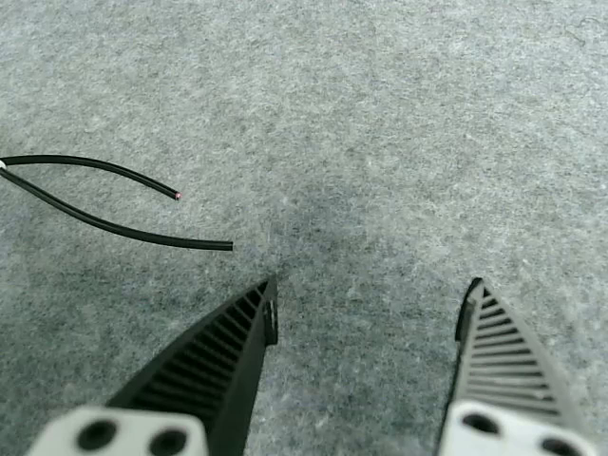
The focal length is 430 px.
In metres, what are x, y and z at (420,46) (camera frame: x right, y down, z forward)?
(0.077, -0.120, 0.283)

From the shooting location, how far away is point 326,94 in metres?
0.263

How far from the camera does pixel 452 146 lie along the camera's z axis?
0.806 feet

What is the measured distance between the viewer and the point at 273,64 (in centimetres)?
27.5

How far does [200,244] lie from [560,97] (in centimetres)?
23.2

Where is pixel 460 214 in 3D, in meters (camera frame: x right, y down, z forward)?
(0.082, -0.008, 0.226)

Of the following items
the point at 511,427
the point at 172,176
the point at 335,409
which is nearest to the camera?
the point at 511,427

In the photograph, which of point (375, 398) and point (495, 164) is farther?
point (495, 164)

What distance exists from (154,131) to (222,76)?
5.7 cm

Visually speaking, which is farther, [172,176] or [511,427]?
[172,176]

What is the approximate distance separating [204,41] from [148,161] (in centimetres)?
9.8

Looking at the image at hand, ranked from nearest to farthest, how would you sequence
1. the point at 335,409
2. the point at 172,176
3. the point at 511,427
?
the point at 511,427 → the point at 335,409 → the point at 172,176

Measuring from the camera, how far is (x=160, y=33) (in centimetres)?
28.8

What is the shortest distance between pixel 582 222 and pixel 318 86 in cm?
16.5

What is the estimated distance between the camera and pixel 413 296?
20.5 cm

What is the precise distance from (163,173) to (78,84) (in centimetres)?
9.2

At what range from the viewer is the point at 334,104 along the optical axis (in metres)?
0.260

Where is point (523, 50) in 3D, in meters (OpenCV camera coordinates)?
(0.144, -0.116, 0.282)

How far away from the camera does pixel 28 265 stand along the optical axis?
21.3 cm

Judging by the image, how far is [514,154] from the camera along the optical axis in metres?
0.244

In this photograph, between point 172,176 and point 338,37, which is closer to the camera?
point 172,176

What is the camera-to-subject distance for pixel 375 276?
0.209 m

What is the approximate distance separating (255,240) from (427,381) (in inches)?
4.09
